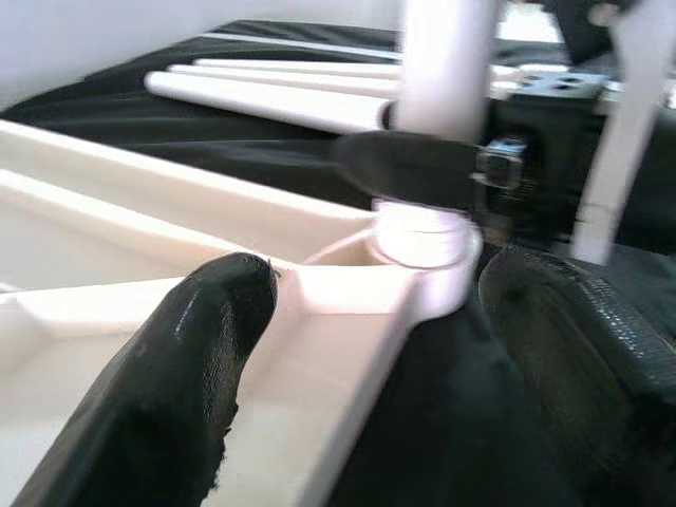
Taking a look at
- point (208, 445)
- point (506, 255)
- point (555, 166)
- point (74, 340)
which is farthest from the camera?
point (74, 340)

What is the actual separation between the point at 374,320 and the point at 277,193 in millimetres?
91

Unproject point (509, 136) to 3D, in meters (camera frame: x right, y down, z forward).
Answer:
(0.054, -0.037, 0.136)

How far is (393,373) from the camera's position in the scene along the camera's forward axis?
0.187 m

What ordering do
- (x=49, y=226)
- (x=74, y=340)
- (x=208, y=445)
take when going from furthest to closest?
(x=49, y=226), (x=74, y=340), (x=208, y=445)

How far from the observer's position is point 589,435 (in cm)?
6.4

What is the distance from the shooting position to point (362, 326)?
0.594 ft

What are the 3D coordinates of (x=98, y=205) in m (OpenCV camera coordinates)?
(-0.138, -0.027, 0.240)

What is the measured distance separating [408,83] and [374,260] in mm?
80

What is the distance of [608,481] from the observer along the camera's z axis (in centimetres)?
6.2

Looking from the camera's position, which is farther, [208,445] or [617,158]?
[617,158]

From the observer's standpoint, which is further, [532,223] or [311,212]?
[311,212]

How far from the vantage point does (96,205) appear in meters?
0.241

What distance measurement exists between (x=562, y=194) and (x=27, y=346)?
0.740ft

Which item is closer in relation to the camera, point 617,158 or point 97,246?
point 617,158

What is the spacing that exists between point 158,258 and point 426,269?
0.451 feet

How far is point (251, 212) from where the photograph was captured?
0.236m

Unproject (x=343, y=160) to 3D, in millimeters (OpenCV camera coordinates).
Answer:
(1, -35, 162)

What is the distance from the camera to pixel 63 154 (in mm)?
291

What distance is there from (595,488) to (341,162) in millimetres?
128

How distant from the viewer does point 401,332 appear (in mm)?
193

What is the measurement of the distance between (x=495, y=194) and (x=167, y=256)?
6.41 inches

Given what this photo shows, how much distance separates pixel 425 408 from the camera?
17.5 centimetres
